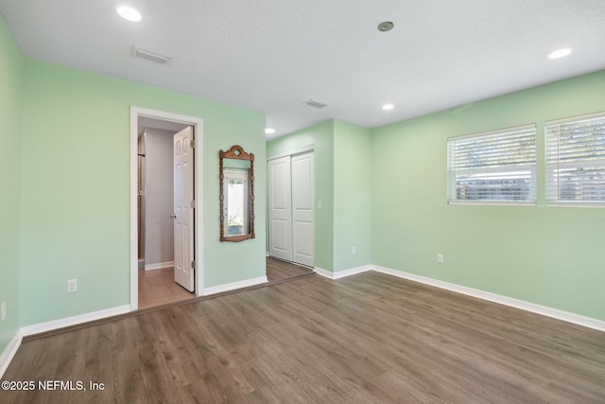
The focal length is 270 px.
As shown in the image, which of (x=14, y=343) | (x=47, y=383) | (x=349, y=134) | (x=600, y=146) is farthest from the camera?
(x=349, y=134)

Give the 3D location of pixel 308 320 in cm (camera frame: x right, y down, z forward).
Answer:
(6, 122, 281)

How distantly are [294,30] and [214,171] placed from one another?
2046 millimetres

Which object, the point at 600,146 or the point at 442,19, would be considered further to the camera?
the point at 600,146

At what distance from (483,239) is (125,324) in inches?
164

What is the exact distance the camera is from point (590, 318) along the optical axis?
8.80ft

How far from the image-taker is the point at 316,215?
463 centimetres

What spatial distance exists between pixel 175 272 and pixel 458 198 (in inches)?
165

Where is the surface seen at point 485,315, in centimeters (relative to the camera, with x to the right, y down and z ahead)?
(196, 122, 293)

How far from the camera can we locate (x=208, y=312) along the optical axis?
2.98 meters

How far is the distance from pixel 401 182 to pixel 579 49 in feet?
7.86

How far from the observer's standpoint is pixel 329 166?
4355 mm

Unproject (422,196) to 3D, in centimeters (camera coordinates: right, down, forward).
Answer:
(180, -9, 410)

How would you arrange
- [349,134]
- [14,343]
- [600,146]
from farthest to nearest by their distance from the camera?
1. [349,134]
2. [600,146]
3. [14,343]

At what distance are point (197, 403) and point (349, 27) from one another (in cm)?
274

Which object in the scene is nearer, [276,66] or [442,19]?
[442,19]

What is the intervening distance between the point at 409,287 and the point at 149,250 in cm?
433

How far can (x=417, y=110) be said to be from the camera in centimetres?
386

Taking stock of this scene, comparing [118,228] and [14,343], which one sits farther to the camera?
[118,228]

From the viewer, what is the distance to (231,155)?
12.0 ft

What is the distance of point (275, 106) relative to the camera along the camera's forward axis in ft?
12.3

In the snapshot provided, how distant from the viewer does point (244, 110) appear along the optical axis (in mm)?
3812

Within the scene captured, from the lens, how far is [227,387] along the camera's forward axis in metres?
1.80
